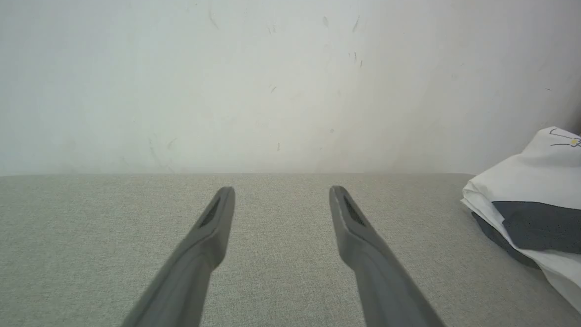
What is the true 3D distance from the point at 404,99 to the pale wall located at 272,75?
A) 8 inches
B) 13 inches
B) 13 inches
What is the true 3D distance from the point at 219,110 to the point at 123,53?
A) 5 inches
B) 7 inches
B) 7 inches
What is the true 3D distance from the point at 239,89 to the point at 449,109?
A) 11 inches
B) 79 inches
C) 41 inches
D) 21 inches
D) 21 inches
What is the true 3D distance from the point at 391,282 to the point at 394,182?
A) 17 inches
B) 34 inches
A) 17 inches
What's the depth of the pale wall located at 272,75 in this frame?
A) 19 inches
B) 39 inches
A) 19 inches
